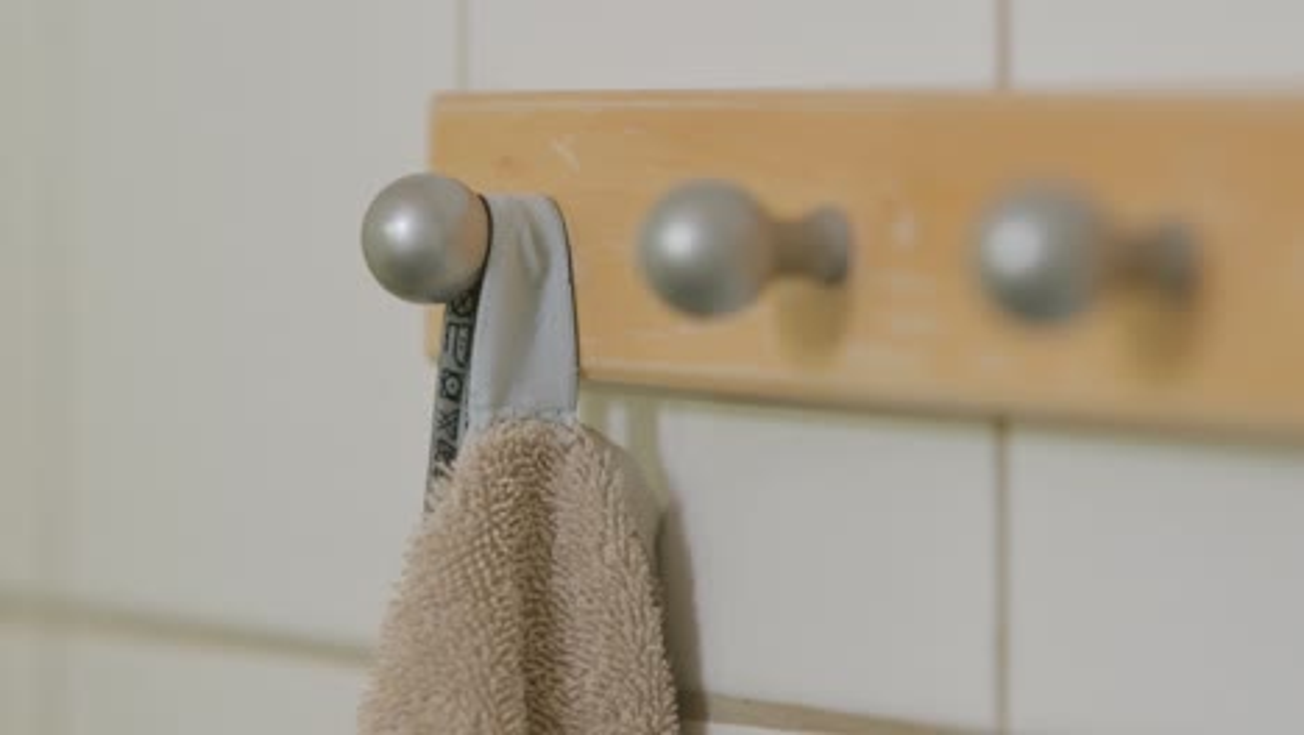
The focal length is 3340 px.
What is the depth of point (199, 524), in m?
0.96
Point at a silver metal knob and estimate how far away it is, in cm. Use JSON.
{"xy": [1071, 254], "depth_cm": 63.4}
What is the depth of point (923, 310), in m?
0.71
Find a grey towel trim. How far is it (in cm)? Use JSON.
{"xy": [525, 318], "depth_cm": 81.3}
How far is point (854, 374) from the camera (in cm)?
72.9
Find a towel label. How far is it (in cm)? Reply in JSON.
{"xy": [452, 388], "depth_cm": 81.9}
